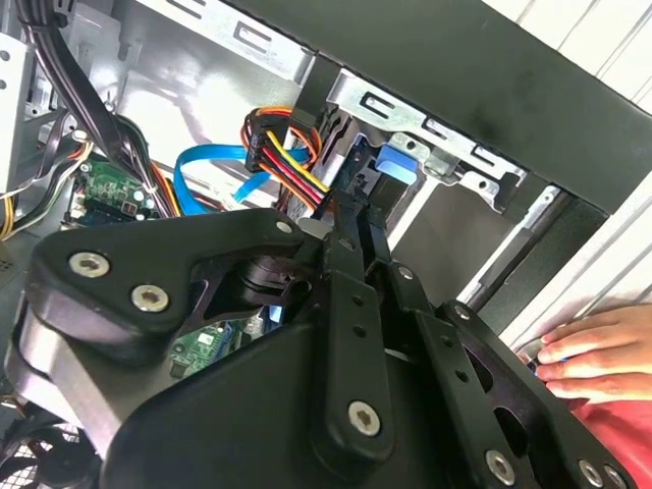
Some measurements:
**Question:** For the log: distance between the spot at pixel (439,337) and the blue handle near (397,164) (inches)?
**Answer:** 3.2 in

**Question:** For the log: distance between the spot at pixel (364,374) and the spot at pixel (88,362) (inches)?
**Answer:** 1.9 in

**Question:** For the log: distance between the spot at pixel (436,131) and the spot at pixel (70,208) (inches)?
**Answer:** 11.5 in

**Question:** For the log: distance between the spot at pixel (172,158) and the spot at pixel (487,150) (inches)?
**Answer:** 10.0 in

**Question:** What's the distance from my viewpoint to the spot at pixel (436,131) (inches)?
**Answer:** 5.8 in

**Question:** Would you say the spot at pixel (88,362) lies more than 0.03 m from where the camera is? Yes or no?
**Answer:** yes

